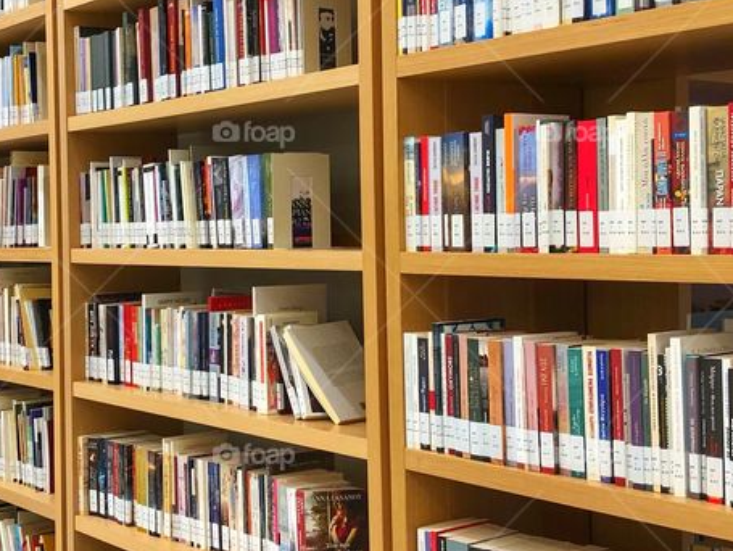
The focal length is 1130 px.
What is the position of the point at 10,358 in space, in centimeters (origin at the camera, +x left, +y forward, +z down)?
(110, 340, 26)

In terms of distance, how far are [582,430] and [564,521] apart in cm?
55

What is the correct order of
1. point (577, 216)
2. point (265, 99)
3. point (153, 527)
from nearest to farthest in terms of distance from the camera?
1. point (577, 216)
2. point (265, 99)
3. point (153, 527)

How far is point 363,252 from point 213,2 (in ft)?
2.66

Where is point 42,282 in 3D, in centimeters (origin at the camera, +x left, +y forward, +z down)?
(103, 352, 2)

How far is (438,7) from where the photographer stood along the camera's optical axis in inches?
81.8

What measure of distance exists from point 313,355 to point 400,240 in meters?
0.40

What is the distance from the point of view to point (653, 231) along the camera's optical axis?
1817 mm

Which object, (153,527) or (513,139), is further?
(153,527)

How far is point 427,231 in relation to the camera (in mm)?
2123

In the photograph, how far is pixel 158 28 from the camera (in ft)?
9.09

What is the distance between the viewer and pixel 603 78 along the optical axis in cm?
227

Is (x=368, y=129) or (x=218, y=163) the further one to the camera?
(x=218, y=163)

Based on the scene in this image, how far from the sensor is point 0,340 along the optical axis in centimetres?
345

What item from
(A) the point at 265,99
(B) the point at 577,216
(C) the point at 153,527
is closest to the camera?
(B) the point at 577,216

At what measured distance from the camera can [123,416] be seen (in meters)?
3.17

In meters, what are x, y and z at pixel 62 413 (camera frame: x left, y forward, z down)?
(0.85, 3.12, 0.39)

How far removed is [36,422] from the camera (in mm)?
3281

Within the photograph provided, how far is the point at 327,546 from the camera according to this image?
2.42 m

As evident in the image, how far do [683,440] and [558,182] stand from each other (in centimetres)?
46

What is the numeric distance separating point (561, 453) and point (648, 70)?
0.75 metres

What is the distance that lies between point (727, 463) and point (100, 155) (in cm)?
196

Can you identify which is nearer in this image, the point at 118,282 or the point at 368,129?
the point at 368,129
